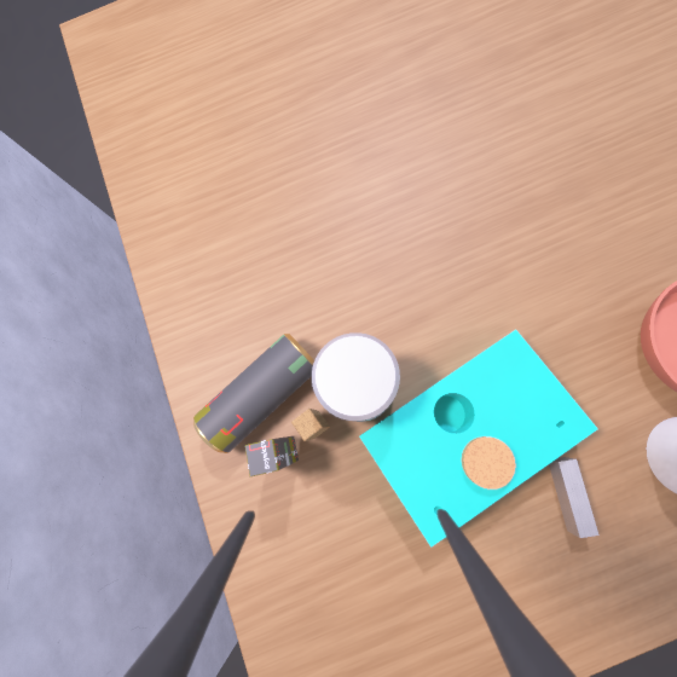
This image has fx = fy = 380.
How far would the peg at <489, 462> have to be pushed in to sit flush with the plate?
around 0.4 inches
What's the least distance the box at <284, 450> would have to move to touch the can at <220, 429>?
around 0.7 inches
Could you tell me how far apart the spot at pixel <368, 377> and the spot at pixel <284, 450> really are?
around 4.5 inches
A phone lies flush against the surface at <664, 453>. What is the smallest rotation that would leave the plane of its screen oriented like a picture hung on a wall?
around 1 deg
